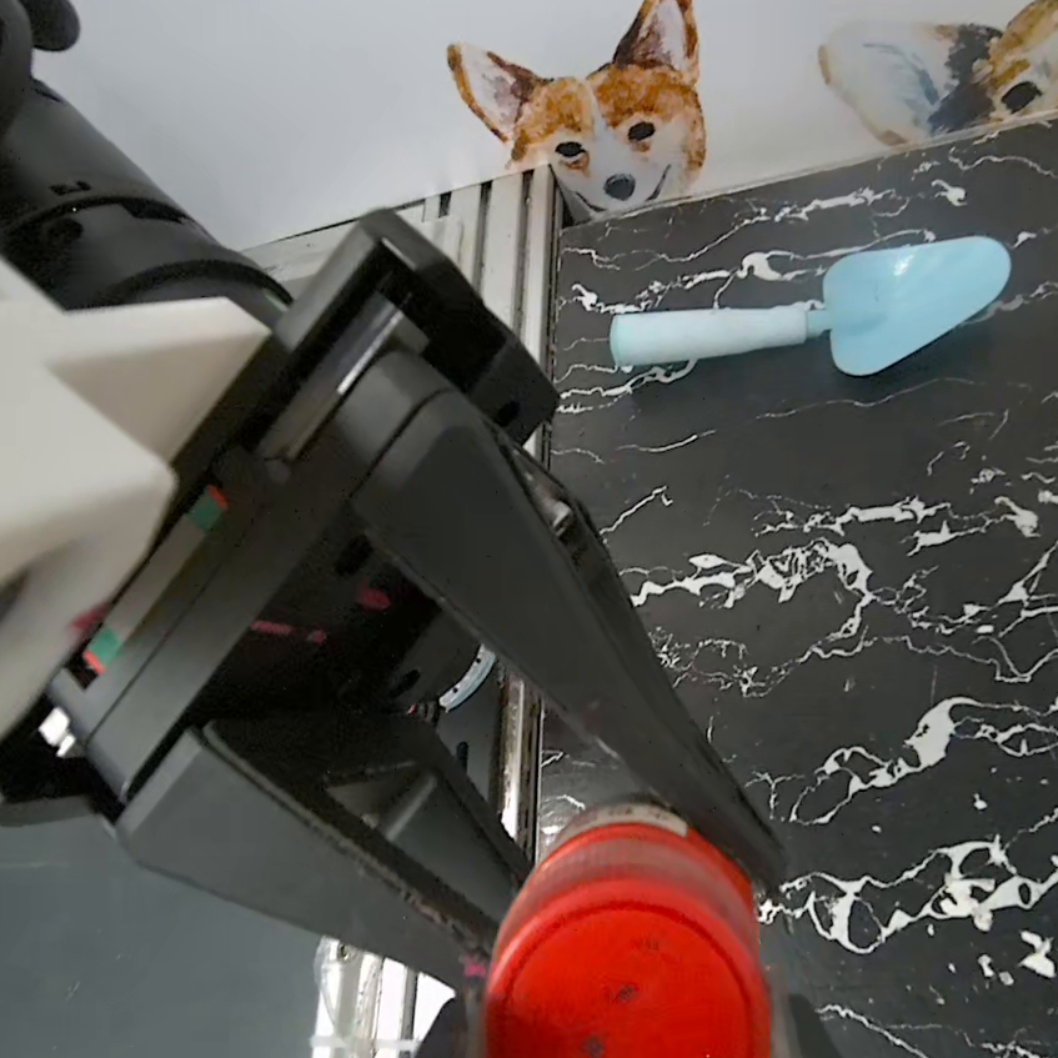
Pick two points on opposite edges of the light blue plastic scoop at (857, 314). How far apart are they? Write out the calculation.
Physical size ~ 16.2 cm
Opposite edges: (679, 361), (1008, 275)
Apparent size = sqrt((1008 - 679)**2 + (361 - 275)**2) = 340 px
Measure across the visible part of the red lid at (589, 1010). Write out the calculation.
Physical size ~ 3.0 cm
Opposite edges: (486, 1015), (768, 1002)
Apparent size = sqrt((768 - 486)**2 + (1015 - 1002)**2) = 282 px
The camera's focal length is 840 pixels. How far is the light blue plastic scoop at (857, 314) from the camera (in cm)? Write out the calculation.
Depth = focal length * physical size / apparent size = 840 * 16.2 / 340 = 40.0 cm
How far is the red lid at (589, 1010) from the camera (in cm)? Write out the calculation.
Depth = focal length * physical size / apparent size = 840 * 3.0 / 282 = 8.9 cm
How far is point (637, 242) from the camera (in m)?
0.499
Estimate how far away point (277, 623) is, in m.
0.118
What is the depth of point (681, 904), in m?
0.089
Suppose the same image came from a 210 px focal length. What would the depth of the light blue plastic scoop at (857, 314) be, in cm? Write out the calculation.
Depth = focal length * physical size / apparent size = 210 * 16.2 / 340 = 10.0 cm
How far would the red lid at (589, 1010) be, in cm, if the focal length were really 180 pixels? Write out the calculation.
Depth = focal length * physical size / apparent size = 180 * 3.0 / 282 = 1.9 cm
